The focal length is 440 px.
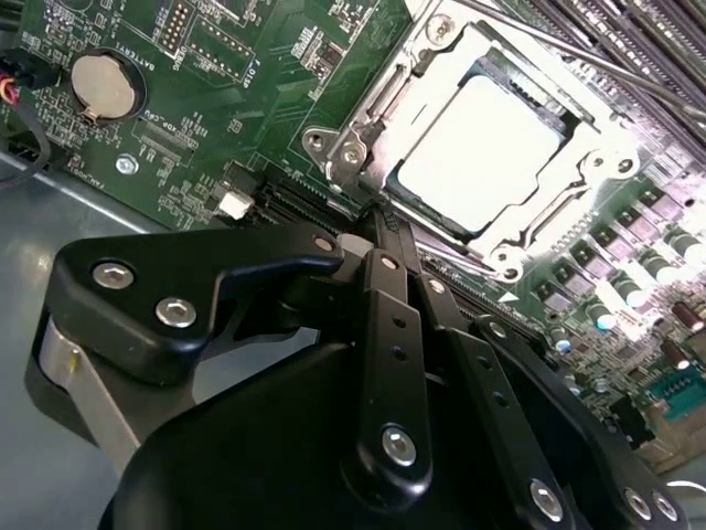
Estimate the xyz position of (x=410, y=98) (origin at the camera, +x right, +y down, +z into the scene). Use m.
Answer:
(0.019, -0.052, 0.139)

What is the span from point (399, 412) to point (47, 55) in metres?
0.16

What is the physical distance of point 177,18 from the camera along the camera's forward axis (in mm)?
135

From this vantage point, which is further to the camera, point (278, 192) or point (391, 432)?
point (278, 192)

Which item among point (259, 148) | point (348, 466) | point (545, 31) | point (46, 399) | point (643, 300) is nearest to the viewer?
point (348, 466)

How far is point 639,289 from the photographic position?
0.17 meters

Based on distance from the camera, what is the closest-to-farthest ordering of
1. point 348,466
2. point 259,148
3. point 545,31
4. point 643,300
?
1. point 348,466
2. point 545,31
3. point 259,148
4. point 643,300

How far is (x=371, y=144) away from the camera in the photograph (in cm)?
14.8

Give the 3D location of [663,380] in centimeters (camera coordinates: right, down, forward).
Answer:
(15.1, 5.7, 20.9)

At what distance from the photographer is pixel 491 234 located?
0.16 metres

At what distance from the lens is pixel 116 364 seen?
7.2 centimetres

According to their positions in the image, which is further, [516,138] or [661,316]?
[661,316]

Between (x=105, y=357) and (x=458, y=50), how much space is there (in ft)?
0.40

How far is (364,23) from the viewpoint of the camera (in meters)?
0.13

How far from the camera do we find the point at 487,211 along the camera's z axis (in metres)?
0.16

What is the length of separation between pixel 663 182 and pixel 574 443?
11.5cm

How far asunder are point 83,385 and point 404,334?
0.197ft

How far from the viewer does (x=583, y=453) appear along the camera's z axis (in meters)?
0.09

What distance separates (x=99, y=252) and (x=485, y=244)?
0.428 feet

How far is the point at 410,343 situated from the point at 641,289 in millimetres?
133

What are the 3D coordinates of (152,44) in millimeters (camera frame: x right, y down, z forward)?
(-64, -70, 139)

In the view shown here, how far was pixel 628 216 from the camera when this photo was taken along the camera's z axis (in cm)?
16.3

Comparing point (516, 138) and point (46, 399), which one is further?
point (516, 138)
